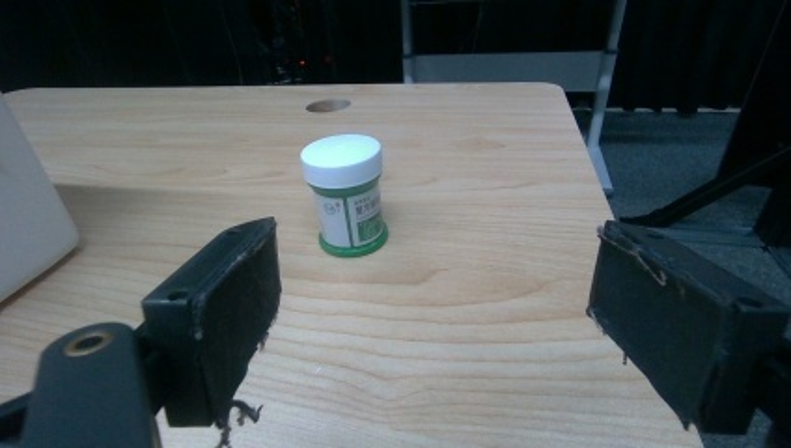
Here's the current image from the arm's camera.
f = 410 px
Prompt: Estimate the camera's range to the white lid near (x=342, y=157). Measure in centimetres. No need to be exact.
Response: 20 centimetres

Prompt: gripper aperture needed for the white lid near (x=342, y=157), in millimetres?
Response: 38 millimetres

